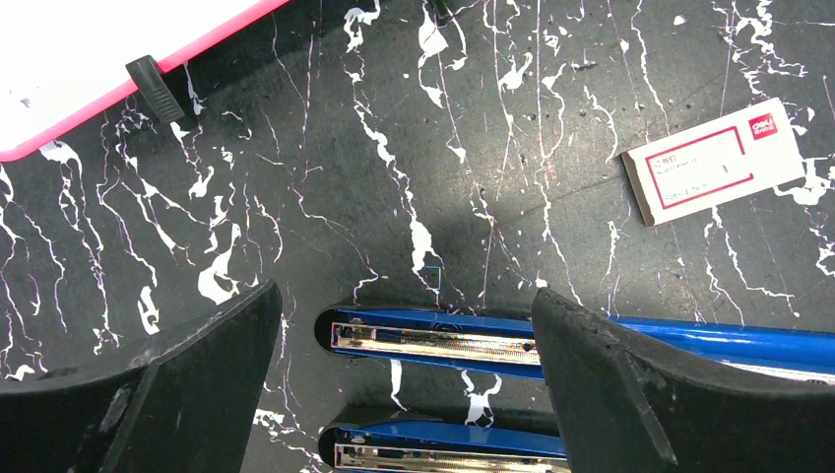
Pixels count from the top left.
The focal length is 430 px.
the small white box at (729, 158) left/right of gripper = Right
forward TCP travel left to the red label = 8.2cm
distance from camera to the small white box = 19.7cm
lateral gap from the fingertips to the red label = 16.5cm to the right
